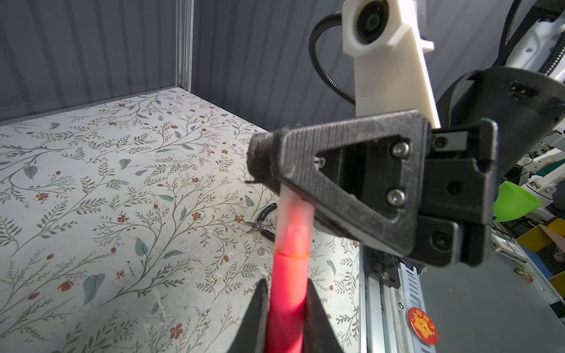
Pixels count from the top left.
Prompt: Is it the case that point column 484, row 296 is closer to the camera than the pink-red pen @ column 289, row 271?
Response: no

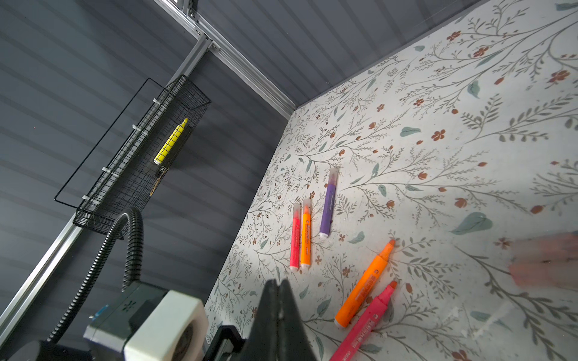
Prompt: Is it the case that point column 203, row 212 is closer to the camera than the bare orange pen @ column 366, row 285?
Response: no

